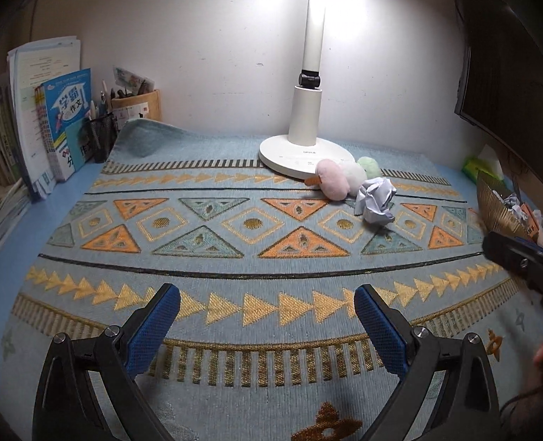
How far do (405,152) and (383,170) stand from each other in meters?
0.160

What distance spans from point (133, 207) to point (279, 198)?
0.179 m

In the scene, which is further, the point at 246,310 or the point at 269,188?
the point at 269,188

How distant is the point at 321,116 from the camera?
15.12 inches

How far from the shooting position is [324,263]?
0.184 meters

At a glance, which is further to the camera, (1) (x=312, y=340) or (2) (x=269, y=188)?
(2) (x=269, y=188)

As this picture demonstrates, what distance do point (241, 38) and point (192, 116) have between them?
0.180 meters

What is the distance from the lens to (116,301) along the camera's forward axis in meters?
0.134

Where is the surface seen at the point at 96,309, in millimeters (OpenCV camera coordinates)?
(-143, 73, 123)

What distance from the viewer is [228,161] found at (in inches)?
12.68

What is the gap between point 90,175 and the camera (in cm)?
28.4

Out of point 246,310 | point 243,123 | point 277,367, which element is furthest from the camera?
point 243,123

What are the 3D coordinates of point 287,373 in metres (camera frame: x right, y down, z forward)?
(0.011, 0.096, 0.112)

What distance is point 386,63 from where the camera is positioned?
305 millimetres

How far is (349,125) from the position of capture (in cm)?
39.7

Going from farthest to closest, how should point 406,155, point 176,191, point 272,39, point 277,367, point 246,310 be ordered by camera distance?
point 406,155 → point 272,39 → point 176,191 → point 246,310 → point 277,367

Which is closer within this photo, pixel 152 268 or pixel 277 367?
pixel 277 367

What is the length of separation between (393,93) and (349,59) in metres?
0.121

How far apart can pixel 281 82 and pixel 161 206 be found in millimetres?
302

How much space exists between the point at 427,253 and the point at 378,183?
0.329 ft

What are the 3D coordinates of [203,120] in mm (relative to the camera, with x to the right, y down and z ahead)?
(-131, -196, 375)

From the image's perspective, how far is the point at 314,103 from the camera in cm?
30.2

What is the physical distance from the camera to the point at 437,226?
0.238m
